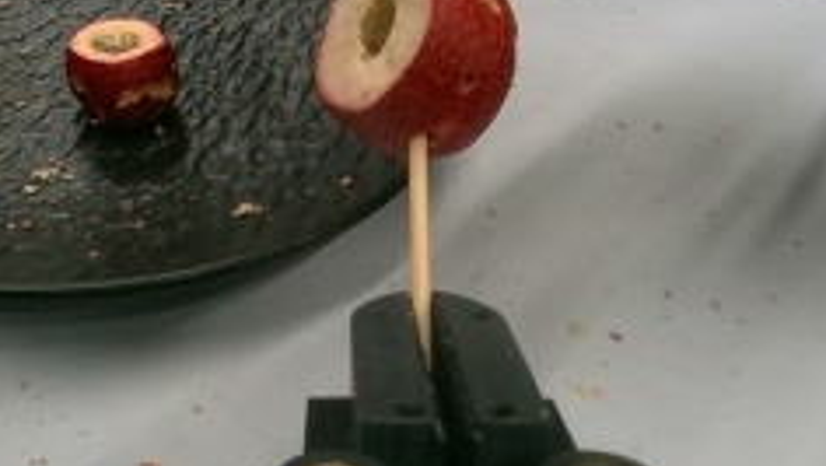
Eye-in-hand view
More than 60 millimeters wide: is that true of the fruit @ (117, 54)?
nope
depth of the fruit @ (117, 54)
roughly 201 millimeters
